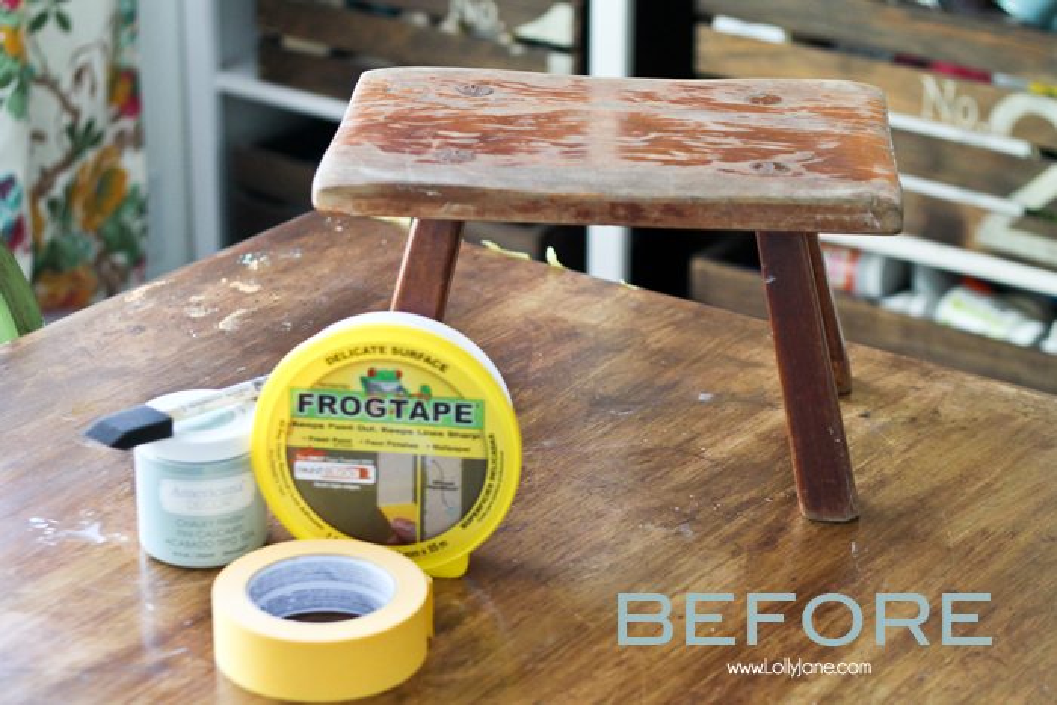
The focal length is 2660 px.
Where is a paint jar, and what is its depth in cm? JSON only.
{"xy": [200, 488], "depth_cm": 139.5}
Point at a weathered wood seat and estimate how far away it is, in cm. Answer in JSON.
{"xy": [639, 181], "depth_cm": 143.5}
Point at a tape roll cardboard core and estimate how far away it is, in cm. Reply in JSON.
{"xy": [320, 588], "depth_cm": 136.5}
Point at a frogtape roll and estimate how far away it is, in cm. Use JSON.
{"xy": [390, 438], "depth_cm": 140.5}
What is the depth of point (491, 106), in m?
1.558
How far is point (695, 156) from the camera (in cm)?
147.4
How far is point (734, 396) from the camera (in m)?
1.626
